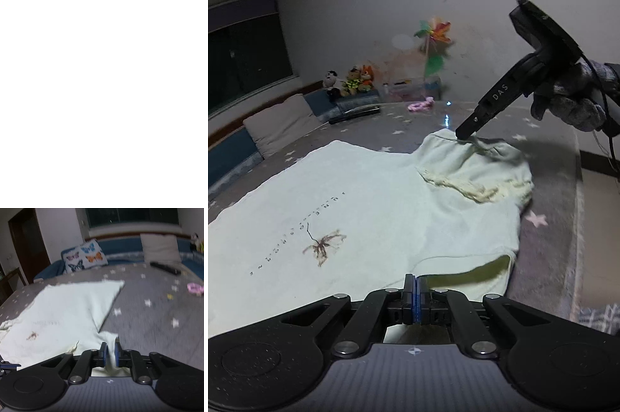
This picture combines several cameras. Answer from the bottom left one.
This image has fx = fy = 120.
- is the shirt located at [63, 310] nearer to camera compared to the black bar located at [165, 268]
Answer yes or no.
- Yes
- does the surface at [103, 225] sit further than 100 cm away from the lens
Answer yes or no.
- Yes
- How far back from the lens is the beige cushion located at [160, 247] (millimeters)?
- Estimated at 1386 mm.
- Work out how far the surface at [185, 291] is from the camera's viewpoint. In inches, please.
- Close to 12.0 in.
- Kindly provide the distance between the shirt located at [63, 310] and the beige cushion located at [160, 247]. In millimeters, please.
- Around 1696 mm.
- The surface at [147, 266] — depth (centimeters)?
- 50.9 cm or so.
